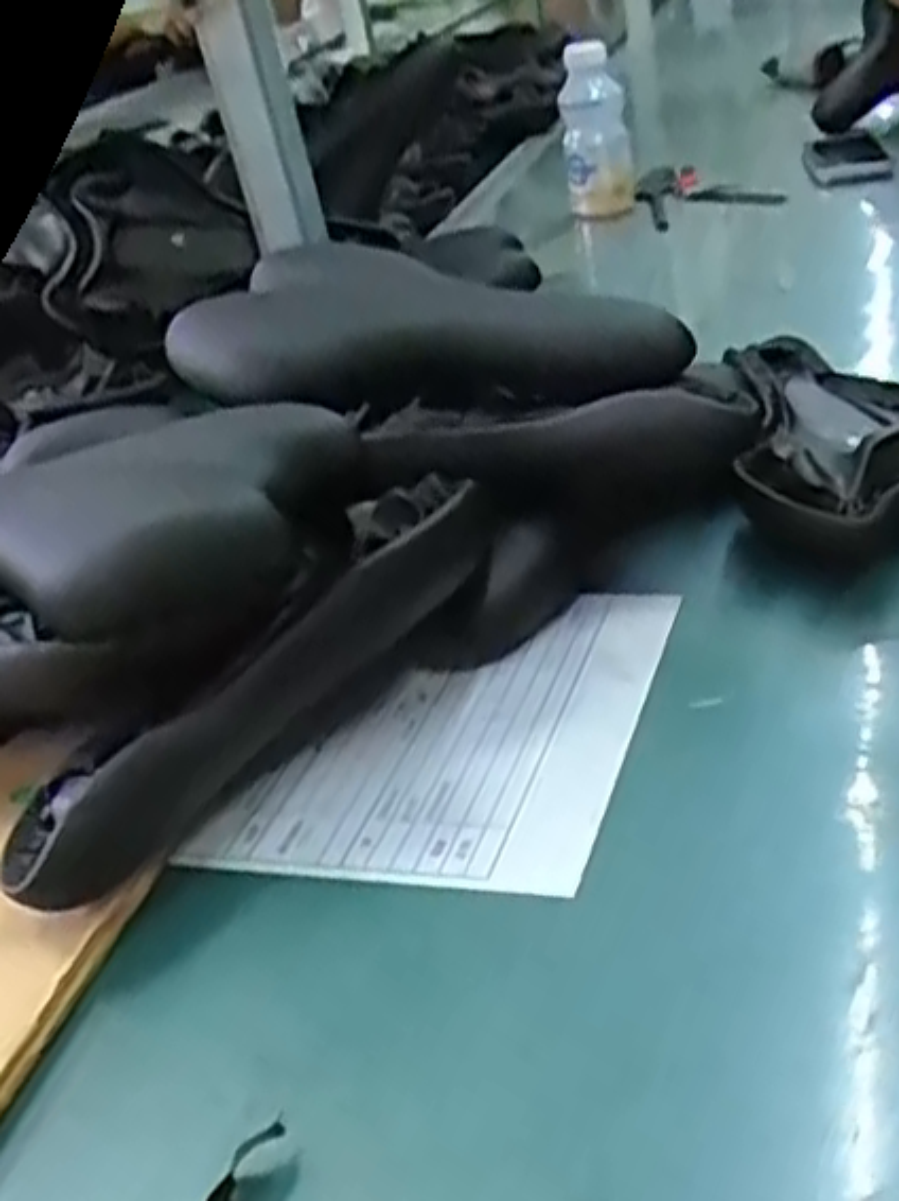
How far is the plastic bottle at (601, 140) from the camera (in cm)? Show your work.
Endpoints: (585, 40), (605, 219)
True size ≈ 18.0 cm
Size in pixels = sqrt((605 - 585)^2 + (219 - 40)^2) = 180 px
Focal length ≈ 1280 px
Depth = focal length * true size / size in pixels = 1280 * 18.0 / 180 = 128.0 cm
